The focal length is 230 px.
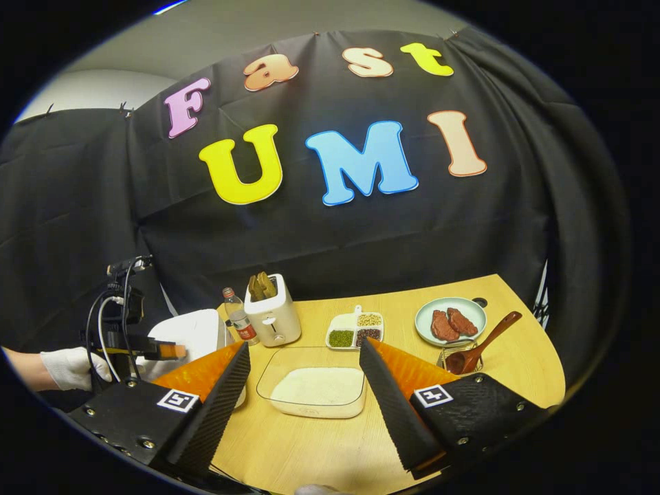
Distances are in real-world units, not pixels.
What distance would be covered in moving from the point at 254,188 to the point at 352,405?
788 millimetres

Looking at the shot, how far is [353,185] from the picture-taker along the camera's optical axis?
748mm

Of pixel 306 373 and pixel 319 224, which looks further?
pixel 319 224

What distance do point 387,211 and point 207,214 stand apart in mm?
699

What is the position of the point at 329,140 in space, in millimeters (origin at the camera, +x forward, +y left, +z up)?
(698, -10, 424)

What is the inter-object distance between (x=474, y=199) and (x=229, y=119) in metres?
1.00

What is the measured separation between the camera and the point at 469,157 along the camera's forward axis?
0.66 metres

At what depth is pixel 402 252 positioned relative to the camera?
799mm

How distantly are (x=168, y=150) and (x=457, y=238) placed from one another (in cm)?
128.8

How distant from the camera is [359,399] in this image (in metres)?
0.29

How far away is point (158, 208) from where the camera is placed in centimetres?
77.4

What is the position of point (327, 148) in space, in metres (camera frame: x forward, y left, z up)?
(0.707, -0.001, 0.393)

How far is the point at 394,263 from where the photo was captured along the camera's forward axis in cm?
81.5

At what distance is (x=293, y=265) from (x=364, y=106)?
74.2 centimetres

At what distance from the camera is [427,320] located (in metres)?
0.55

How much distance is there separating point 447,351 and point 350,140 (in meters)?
0.76

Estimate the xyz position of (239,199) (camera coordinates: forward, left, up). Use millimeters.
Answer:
(762, 333, 205)

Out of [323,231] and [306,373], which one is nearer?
[306,373]

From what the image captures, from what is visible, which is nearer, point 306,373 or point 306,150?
point 306,373

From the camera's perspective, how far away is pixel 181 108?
0.64 m

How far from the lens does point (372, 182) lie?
737 millimetres
